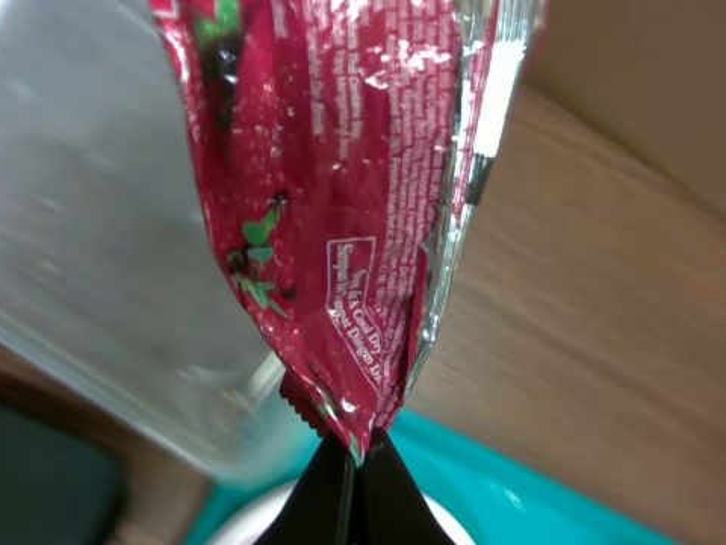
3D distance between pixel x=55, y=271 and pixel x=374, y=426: 25.2 centimeters
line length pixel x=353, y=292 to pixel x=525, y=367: 28.7 centimeters
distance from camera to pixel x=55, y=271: 26.5 centimeters
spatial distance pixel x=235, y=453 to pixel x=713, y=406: 35.0 centimeters
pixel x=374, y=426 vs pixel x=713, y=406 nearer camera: pixel x=374, y=426
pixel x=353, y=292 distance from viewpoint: 7.6 centimeters
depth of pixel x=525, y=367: 33.3 centimeters
